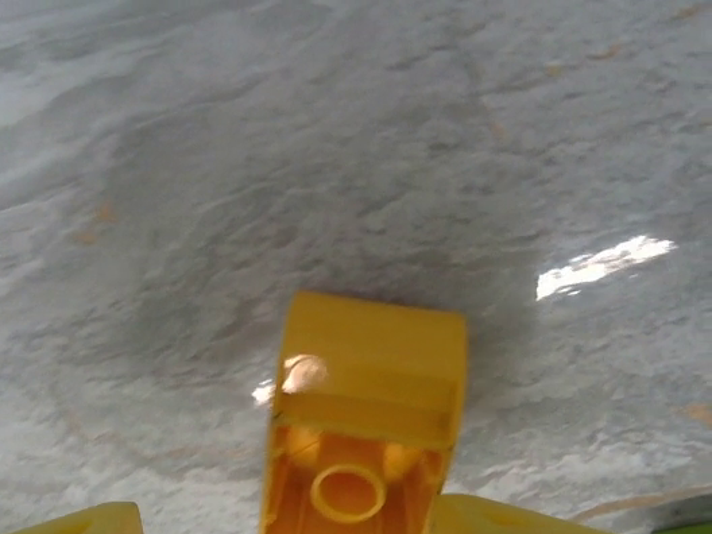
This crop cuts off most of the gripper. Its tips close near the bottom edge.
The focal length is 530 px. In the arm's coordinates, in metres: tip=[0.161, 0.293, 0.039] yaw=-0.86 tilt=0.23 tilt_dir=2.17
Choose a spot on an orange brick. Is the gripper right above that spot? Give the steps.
Orange brick: pixel (362, 430)
Going straight down, the gripper lands at: (300, 481)
Error right in the picture: about 0.012 m
Error up in the picture: about 0.017 m
Picture right, in the arm's axes = (cos(yaw), sin(yaw)) = (cos(-0.86), sin(-0.86)) = (0.652, -0.758)
Picture up, in the arm's axes = (-sin(yaw), cos(yaw)) = (0.758, 0.652)
Move = error right * picture right + error up * picture up = 0.012 * (0.652, -0.758) + 0.017 * (0.758, 0.652) = (0.021, 0.002) m
New position = tip + move = (0.161, 0.293) + (0.021, 0.002) = (0.182, 0.295) m
Distance to move = sqrt(0.021^2 + 0.002^2) = 0.021 m
Lined up (within 0.02 m)? 0.021 >= 0.02, so no
